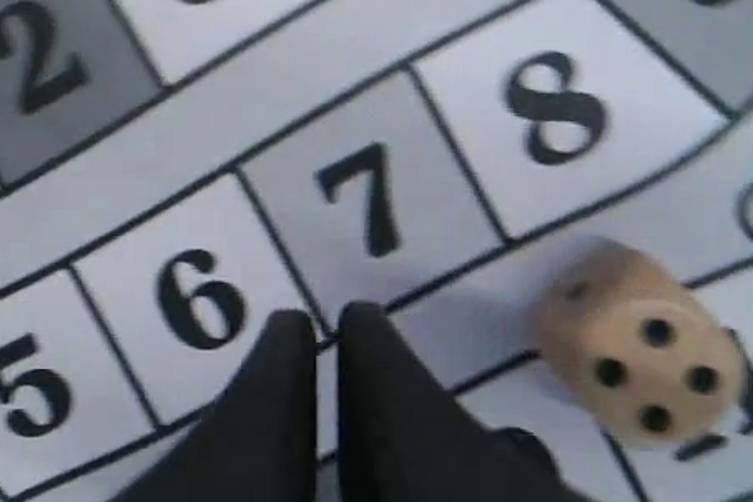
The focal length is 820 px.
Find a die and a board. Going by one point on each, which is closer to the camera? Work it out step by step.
Die: pixel (624, 334), depth ≈ 15.2 cm
Board: pixel (178, 77), depth ≈ 18.7 cm
Depths: 15.2 < 18.7
Closer: die
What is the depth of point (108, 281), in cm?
19.3
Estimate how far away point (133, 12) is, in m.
0.187
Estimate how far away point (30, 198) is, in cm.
19.3
